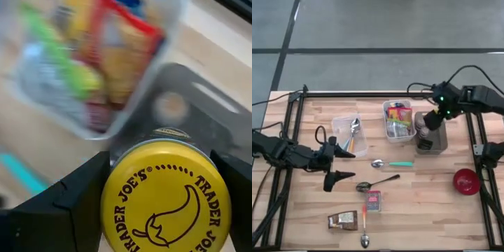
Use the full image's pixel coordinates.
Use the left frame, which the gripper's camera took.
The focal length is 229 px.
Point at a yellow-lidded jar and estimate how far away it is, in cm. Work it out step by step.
Pixel: (164, 198)
Opposite edges: (102, 196), (229, 196)
Size in pixels = 229 - 102 = 127 px
True size ≈ 4.4 cm
Depth = focal length × true size / size in pixels = 229 × 4.4 / 127 = 7.9 cm
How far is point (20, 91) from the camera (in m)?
0.262
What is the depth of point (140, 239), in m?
0.079
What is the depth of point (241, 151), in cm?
30.2
